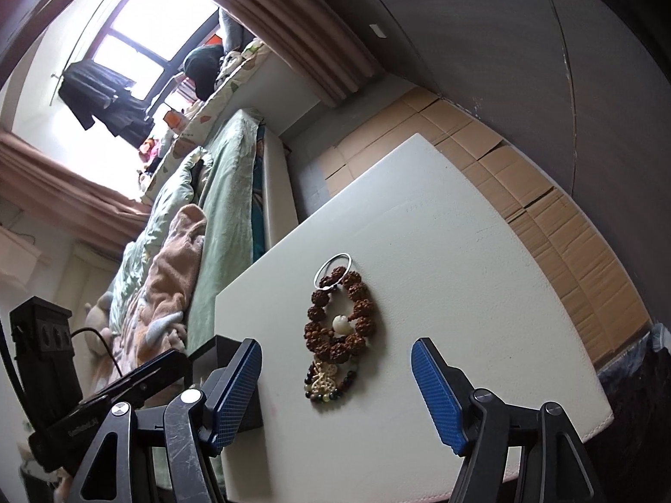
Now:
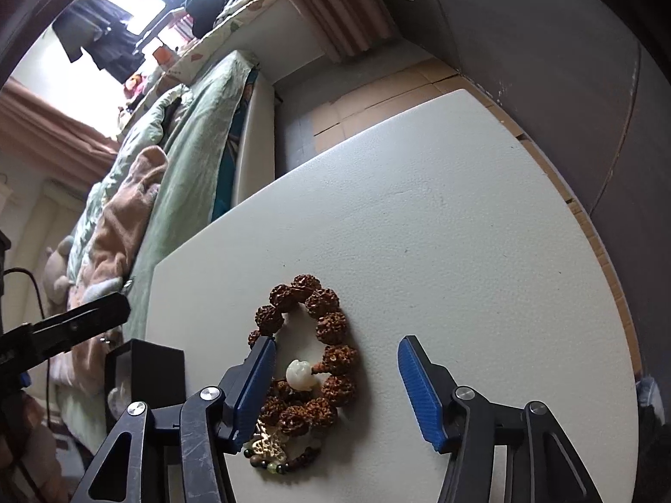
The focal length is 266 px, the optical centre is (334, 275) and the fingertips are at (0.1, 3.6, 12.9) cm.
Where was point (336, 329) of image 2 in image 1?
[360, 290]
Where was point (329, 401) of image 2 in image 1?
[359, 333]
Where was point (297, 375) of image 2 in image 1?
[340, 322]
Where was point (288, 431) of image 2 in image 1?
[337, 357]
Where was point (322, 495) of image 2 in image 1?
[362, 408]
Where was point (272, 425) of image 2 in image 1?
[326, 361]
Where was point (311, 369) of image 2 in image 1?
[347, 318]
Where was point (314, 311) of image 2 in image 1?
[346, 283]
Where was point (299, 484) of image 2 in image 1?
[345, 405]
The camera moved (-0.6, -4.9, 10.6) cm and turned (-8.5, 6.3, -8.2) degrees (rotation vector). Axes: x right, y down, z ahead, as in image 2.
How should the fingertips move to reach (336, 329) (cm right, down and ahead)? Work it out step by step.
Same point in image 1: (360, 290)
Lens distortion: small
Without the rotation = (360, 290) rotated by (8.5, -6.3, 8.2) degrees = (331, 252)
Disparity in y = 252 - 329 = -77 px
Pixels from centre = 252 - 275 = -23 px
Depth = (focal length · move down - pixels from centre · move ahead) / disparity = (266 · (-4.9) - (-23) · 10.6) / (-77) = (-1303.4 - (-243.8)) / (-77) = -1059.6 / (-77) = 13.8 cm
Right of the camera = (x - centre x) · depth / focal length = (336 - 334) · 13.8 / 266 = 0.1 cm
Down from the camera = (y - centre y) · depth / focal length = (329 - 275) · 13.8 / 266 = 2.8 cm
From the fingertips = (right, down, depth) - fingertips = (0.1, 2.8, 13.8) - (0.1, 3.6, 12.9) = (0.0, -0.8, 0.9) cm
Would the fingertips close on that exact spot? maybe
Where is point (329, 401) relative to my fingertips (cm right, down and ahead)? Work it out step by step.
Same point in image 1: (359, 333)
Lens distortion: too large to triangulate
Estimated depth ≈ 12.8 cm
Right of the camera ≈ -0.3 cm
Down from the camera ≈ 6.6 cm
From the fingertips = (right, down, depth) - fingertips = (-0.3, 6.6, 12.8) - (0.1, 3.6, 12.9) = (-0.4, 3.0, -0.1) cm
Would the fingertips close on that exact spot? no
